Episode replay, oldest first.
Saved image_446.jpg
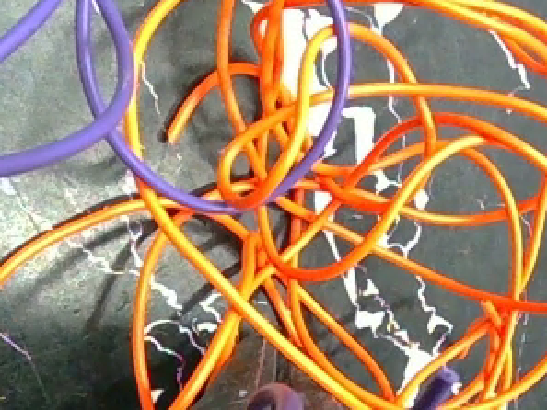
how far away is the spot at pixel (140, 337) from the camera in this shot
It's roughly 13.2 centimetres from the lens.
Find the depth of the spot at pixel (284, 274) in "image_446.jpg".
The camera is 13.8 centimetres from the spot at pixel (284, 274) in "image_446.jpg".
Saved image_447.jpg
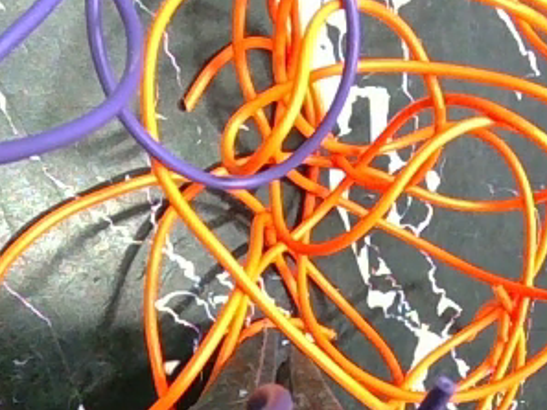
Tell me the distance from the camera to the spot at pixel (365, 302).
Around 16.6 centimetres.
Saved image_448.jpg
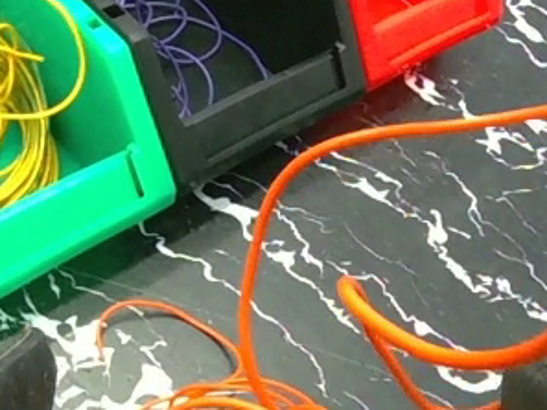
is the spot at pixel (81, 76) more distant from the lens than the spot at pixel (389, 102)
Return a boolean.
false
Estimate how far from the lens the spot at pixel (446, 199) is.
Somewhere near 40.7 centimetres.
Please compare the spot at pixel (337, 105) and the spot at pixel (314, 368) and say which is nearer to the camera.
The spot at pixel (314, 368) is nearer the lens.
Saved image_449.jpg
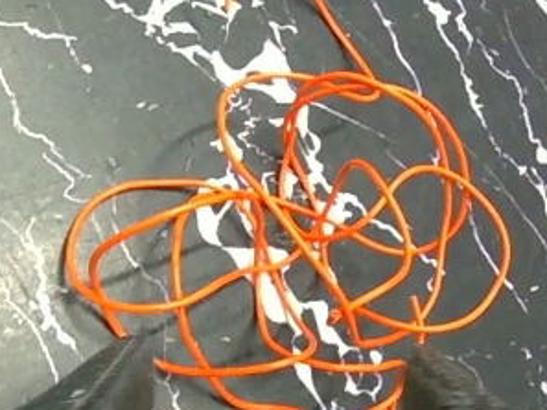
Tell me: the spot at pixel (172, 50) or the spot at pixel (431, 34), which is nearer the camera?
Going with the spot at pixel (172, 50).
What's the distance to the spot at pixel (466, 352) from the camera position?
It's roughly 26.2 centimetres from the lens.
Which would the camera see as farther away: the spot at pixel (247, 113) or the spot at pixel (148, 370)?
The spot at pixel (247, 113) is more distant.
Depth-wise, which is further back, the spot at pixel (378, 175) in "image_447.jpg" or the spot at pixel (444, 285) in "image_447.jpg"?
Farther: the spot at pixel (444, 285) in "image_447.jpg"
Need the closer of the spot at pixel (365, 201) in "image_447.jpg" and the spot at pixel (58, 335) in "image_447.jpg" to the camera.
the spot at pixel (58, 335) in "image_447.jpg"
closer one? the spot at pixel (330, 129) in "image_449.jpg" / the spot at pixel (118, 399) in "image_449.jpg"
The spot at pixel (118, 399) in "image_449.jpg" sits closer.
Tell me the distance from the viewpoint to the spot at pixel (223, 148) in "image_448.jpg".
35.0 centimetres or so.
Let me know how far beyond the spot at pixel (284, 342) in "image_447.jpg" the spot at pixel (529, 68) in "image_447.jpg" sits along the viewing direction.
My estimate is 5.3 centimetres.
